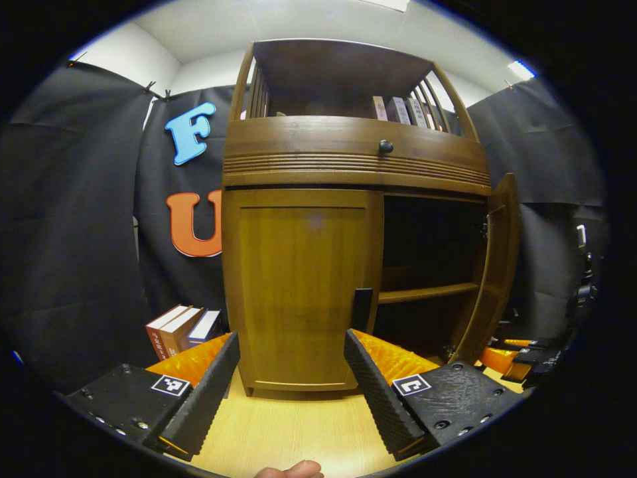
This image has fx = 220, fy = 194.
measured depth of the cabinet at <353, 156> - 34 centimetres
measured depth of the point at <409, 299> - 39 centimetres
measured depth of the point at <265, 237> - 35 centimetres
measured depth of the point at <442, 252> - 55 centimetres
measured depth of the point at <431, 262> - 61 centimetres
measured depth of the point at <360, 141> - 34 centimetres
